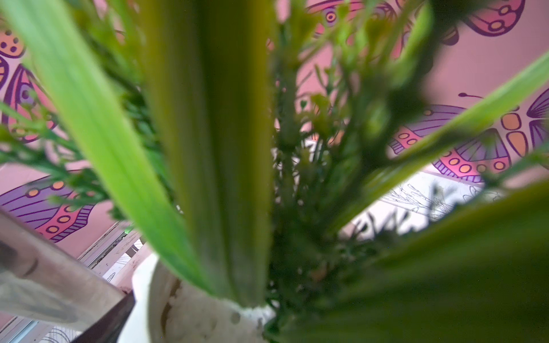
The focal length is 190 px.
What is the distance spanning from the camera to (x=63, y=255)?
102 mm

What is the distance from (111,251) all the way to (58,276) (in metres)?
0.196

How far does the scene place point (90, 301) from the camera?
4.46 inches

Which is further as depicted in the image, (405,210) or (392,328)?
(405,210)

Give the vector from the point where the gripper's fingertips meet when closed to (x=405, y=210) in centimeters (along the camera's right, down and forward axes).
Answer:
(19.7, 0.6, 17.5)

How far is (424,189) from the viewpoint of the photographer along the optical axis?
0.980ft

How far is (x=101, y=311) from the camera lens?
0.121m

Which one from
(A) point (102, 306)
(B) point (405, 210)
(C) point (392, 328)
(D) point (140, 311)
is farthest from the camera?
(B) point (405, 210)

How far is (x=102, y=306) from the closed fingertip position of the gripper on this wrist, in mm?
111

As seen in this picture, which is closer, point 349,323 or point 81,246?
point 349,323

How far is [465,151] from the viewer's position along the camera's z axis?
0.994 ft

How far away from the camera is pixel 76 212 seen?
0.867 feet

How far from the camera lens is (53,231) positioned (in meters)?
0.245

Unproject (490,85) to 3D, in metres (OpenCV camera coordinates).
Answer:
(0.297, -0.101, 0.254)

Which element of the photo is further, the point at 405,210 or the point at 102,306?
the point at 405,210

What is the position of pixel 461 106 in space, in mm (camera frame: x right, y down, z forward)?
(284, -83, 279)

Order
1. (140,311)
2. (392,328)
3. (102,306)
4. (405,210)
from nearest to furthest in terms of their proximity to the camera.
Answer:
1. (392,328)
2. (140,311)
3. (102,306)
4. (405,210)

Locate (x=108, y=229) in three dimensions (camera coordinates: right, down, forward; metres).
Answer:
(-0.237, 0.088, 0.290)

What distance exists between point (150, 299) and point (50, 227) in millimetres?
308

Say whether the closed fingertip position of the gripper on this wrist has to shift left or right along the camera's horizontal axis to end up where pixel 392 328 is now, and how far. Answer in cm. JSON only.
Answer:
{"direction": "right", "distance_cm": 2.6}

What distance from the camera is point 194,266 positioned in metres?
0.048

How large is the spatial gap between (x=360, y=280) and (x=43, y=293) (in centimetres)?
13.7

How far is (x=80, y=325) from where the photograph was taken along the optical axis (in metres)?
0.118

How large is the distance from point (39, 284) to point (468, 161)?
0.476 meters

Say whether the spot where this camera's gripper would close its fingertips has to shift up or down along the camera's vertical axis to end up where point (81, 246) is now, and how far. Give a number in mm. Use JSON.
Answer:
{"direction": "down", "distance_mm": 55}
